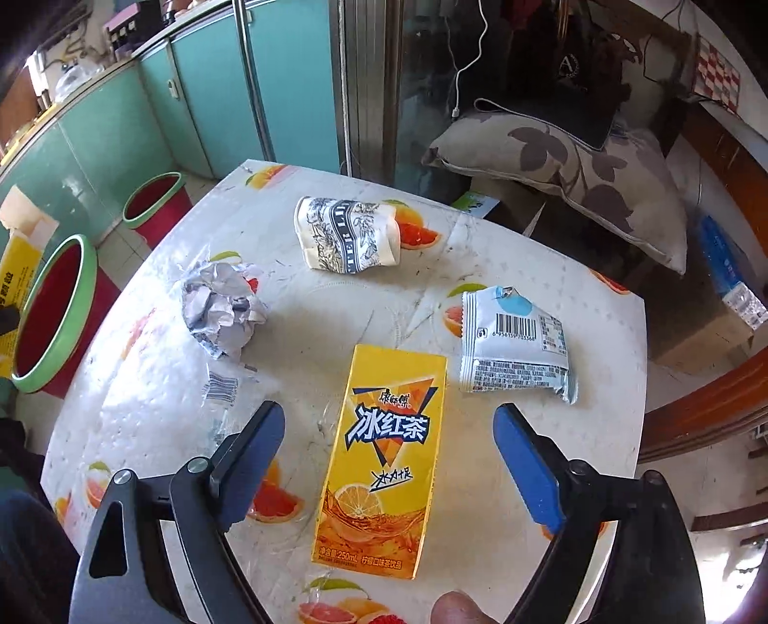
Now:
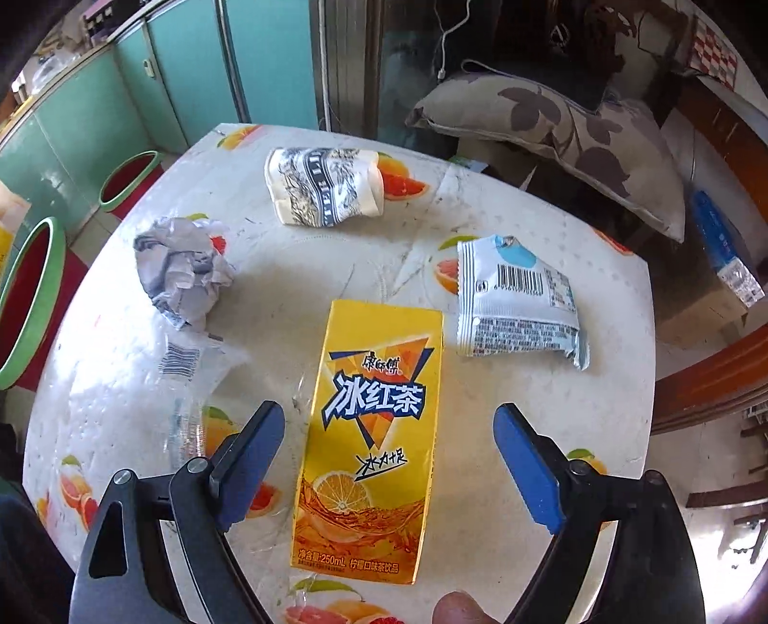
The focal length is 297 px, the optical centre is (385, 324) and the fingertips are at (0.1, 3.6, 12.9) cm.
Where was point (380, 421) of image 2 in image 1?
[392, 444]
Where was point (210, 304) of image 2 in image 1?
[246, 338]
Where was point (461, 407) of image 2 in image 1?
[461, 433]
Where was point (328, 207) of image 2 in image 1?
[350, 256]
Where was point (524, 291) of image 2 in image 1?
[519, 337]
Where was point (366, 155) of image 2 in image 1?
[385, 210]
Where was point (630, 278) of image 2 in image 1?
[624, 317]
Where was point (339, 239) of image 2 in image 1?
[360, 286]
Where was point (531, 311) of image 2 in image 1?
[524, 355]
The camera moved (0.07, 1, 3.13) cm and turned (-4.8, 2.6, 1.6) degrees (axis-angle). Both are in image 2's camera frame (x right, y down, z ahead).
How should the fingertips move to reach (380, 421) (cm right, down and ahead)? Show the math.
Same point in image 1: (392, 444)
Lens distortion: small
Corrected for the turn = (392, 444) rotated by (4.8, -2.6, -1.6) degrees = (381, 416)
Disparity in y = 416 - 421 = -5 px, too small to triangulate
Estimated depth ~ 12.1 cm
Right of the camera = (x - centre x) * depth / focal length = (380 - 385) * 12.1 / 297 = -0.2 cm
Down from the camera = (y - centre y) * depth / focal length = (421 - 324) * 12.1 / 297 = 4.0 cm
From the fingertips = (right, down, depth) - fingertips = (-0.2, 4.0, 12.1) - (0.1, 3.6, 12.9) = (-0.3, 0.4, -0.8) cm
Is that point where the fingertips would close? yes
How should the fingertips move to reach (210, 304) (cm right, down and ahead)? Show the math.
Same point in image 1: (246, 338)
Lens distortion: too large to triangulate
Estimated depth ~ 16.7 cm
Right of the camera ~ -11.3 cm
Down from the camera ~ -1.3 cm
From the fingertips = (right, down, depth) - fingertips = (-11.3, -1.3, 16.7) - (0.1, 3.6, 12.9) = (-11.4, -4.9, 3.8) cm
Is that point where the fingertips would close? no
